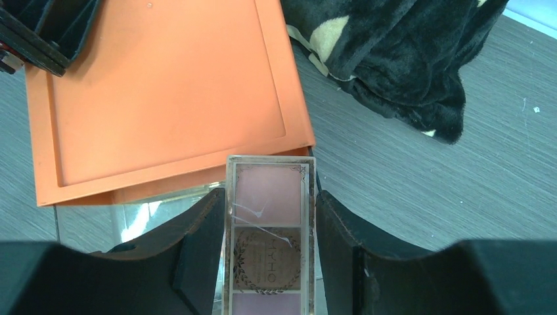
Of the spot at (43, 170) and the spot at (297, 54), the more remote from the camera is the spot at (297, 54).
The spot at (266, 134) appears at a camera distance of 6.3 inches.
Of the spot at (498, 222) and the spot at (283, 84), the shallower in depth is the spot at (283, 84).
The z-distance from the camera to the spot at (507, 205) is 14.0 inches.
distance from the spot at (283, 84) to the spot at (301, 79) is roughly 9.5 inches
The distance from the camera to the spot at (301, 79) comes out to 15.4 inches.
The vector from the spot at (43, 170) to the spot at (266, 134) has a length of 5.1 inches.
